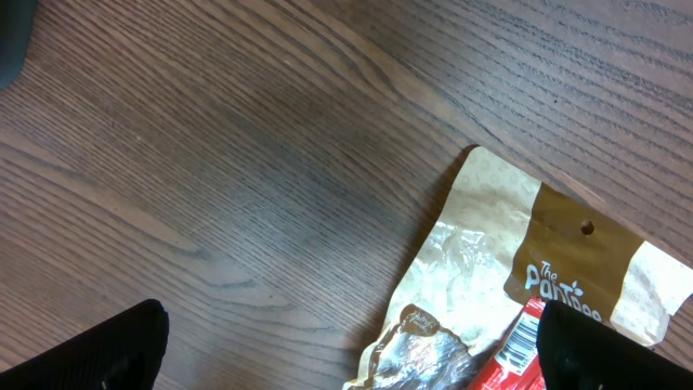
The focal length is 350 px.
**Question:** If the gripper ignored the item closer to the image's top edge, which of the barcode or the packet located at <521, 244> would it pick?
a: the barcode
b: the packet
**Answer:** a: the barcode

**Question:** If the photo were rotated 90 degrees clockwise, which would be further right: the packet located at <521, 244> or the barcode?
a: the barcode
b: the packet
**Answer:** b: the packet

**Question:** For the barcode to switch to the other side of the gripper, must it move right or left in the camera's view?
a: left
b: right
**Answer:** a: left

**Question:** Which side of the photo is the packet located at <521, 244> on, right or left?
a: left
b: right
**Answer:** b: right

